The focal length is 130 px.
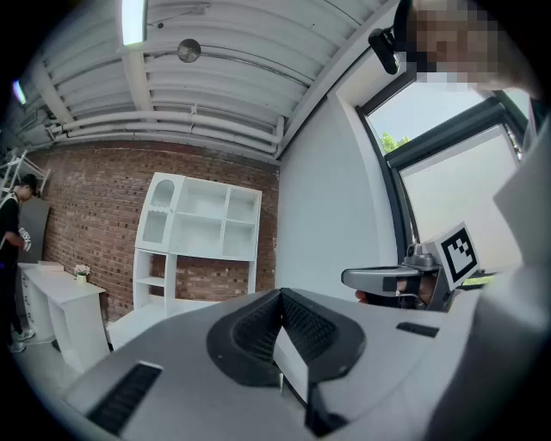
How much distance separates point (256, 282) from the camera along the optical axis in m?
1.28

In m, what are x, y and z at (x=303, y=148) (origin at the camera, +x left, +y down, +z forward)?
(-0.278, -0.723, 1.166)

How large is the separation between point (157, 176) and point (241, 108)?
3.773ft

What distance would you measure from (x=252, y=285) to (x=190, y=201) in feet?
3.16

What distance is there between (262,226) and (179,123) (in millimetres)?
1468

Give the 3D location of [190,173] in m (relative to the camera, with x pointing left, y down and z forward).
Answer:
(0.924, -0.529, 1.227)

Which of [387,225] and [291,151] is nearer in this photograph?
[387,225]

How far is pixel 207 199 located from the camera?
118.6 cm

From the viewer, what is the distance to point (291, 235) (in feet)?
3.84

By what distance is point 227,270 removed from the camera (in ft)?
3.93

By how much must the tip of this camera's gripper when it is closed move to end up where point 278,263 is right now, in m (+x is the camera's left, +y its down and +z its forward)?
(-0.026, 0.391, 1.213)

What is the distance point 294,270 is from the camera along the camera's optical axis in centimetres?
104.5

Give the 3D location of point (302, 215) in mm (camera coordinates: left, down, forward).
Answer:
(-225, -49, 1050)

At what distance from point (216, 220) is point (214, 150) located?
96.3 centimetres

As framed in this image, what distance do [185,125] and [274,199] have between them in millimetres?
1307

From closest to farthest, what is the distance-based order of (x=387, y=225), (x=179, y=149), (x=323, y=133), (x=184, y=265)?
(x=387, y=225) → (x=323, y=133) → (x=184, y=265) → (x=179, y=149)

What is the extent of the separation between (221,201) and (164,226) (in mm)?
574

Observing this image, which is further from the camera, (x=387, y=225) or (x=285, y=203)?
(x=285, y=203)

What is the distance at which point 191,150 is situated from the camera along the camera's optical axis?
1.27m

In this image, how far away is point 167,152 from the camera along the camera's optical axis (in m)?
1.15

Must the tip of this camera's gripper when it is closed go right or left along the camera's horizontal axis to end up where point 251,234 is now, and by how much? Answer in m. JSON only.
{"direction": "left", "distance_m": 0.222}

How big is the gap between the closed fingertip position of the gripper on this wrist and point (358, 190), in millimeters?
679

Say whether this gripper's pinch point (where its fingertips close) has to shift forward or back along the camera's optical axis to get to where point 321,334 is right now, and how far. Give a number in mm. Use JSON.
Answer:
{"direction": "back", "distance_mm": 50}

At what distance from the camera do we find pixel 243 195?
1.21 metres

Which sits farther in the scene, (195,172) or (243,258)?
(195,172)

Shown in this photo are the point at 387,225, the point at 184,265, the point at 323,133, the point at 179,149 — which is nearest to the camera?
the point at 387,225

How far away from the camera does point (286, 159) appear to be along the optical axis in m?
1.52
